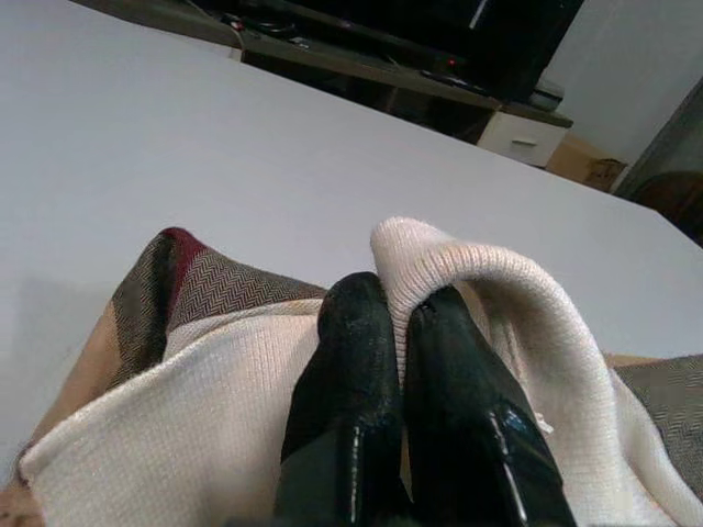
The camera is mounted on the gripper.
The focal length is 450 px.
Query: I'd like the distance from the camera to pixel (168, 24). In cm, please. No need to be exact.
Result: 107 cm
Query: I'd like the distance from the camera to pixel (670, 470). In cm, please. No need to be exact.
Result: 11 cm
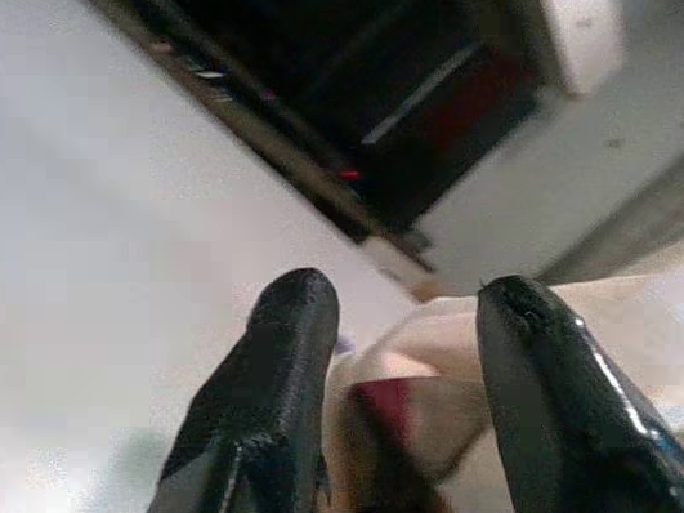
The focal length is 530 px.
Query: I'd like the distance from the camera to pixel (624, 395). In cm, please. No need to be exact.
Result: 6 cm
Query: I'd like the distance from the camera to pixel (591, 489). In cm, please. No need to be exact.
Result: 6 cm
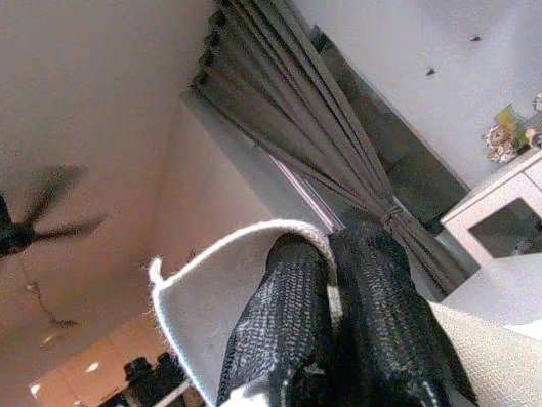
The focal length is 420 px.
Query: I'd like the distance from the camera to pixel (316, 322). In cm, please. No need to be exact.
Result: 6 cm
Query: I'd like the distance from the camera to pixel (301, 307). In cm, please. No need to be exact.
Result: 7 cm
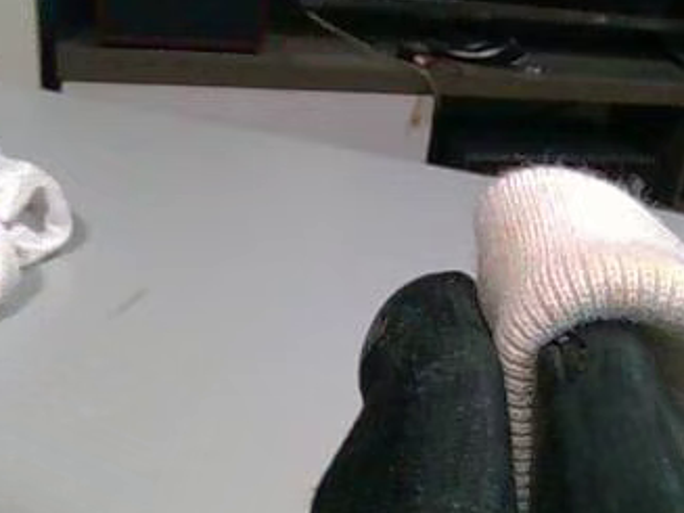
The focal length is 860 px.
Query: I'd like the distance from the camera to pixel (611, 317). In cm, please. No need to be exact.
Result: 7 cm
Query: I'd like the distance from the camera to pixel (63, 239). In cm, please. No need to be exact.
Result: 48 cm
